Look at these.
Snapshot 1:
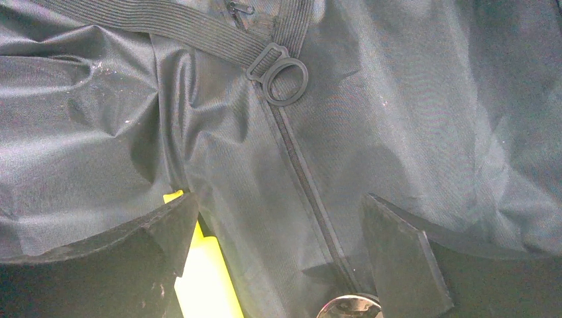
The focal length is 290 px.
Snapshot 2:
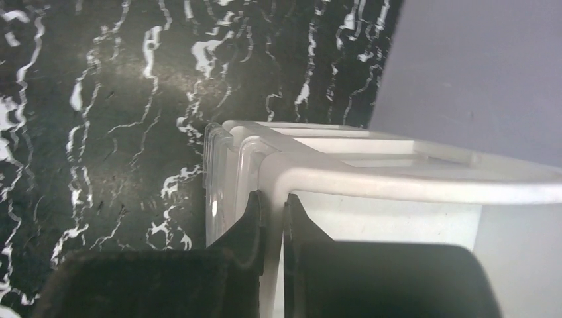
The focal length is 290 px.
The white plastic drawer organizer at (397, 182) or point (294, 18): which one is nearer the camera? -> white plastic drawer organizer at (397, 182)
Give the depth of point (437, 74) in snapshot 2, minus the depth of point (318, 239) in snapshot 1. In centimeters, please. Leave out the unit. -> 9.4
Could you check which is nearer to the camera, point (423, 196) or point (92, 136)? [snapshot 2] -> point (423, 196)
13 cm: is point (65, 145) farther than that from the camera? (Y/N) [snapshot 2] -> Y
